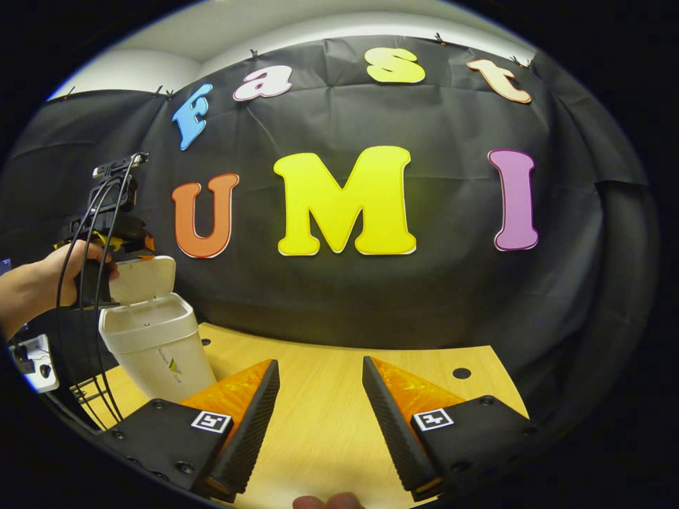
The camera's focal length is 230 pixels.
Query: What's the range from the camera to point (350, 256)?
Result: 56.6 cm
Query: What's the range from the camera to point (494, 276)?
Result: 49.6 cm
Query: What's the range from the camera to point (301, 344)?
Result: 68.2 cm
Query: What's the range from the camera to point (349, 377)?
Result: 51.8 cm
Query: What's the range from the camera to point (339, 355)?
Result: 62.5 cm
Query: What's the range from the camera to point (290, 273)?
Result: 61.0 cm
